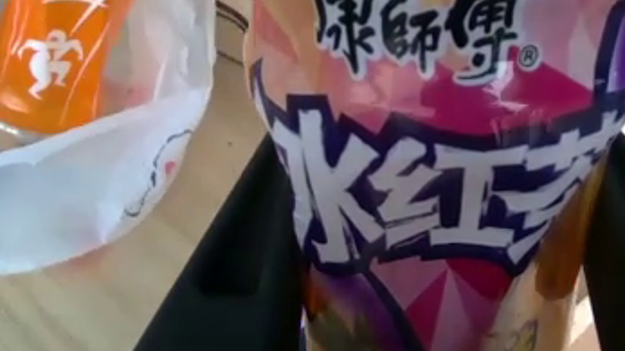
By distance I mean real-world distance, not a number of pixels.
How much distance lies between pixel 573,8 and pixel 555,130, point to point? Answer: 1.6 cm.
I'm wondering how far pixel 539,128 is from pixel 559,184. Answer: 1.1 cm.
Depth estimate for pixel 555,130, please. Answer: 7.2 cm.
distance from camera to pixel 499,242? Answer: 8.2 cm.
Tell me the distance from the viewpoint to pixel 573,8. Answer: 6.4 cm.
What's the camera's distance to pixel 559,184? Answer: 7.8 cm.
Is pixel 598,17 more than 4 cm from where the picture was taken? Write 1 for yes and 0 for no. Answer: 1
